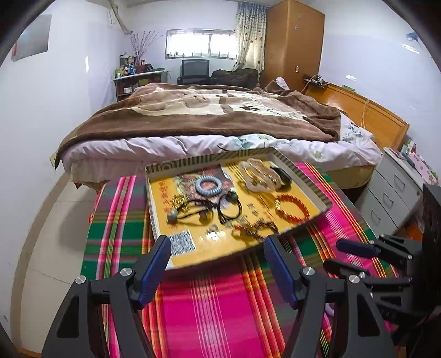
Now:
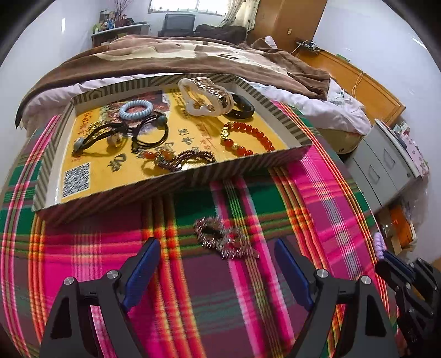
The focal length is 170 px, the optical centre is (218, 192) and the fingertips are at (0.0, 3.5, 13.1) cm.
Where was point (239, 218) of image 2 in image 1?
[293, 261]
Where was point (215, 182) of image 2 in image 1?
[278, 240]
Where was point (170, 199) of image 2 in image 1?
[254, 253]
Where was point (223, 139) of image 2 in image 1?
[277, 210]
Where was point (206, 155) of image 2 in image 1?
[271, 224]
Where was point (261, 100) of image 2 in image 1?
[295, 171]
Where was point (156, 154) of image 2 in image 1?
[243, 227]
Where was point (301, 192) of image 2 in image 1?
[327, 239]
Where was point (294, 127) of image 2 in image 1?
[320, 192]
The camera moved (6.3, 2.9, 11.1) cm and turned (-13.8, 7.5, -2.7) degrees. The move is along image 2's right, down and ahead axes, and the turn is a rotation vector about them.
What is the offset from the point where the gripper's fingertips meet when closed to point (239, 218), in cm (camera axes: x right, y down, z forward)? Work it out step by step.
Match in image 1: (293, 261)
Lens distortion: too large to triangulate
Depth ~ 15.6 cm
Right of the camera = (x - centre x) * depth / focal length = (239 - 218) * 15.6 / 170 = 1.9 cm
Down from the camera = (y - centre y) * depth / focal length = (218 - 192) * 15.6 / 170 = 2.4 cm
Offset = (right, down, depth) - fingertips = (1.9, 2.4, 15.6) - (0.0, 3.5, 13.1) = (1.9, -1.1, 2.5) cm
Between the fingers? no
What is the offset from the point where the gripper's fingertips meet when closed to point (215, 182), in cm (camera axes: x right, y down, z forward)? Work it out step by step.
Match in image 1: (278, 240)
Lens distortion: too large to triangulate
Depth ~ 17.3 cm
Right of the camera = (x - centre x) * depth / focal length = (215 - 218) * 17.3 / 170 = -0.3 cm
Down from the camera = (y - centre y) * depth / focal length = (182 - 192) * 17.3 / 170 = -1.0 cm
Offset = (right, down, depth) - fingertips = (-0.3, -1.0, 17.3) - (0.0, 3.5, 13.1) = (-0.3, -4.5, 4.2) cm
Between the fingers? no
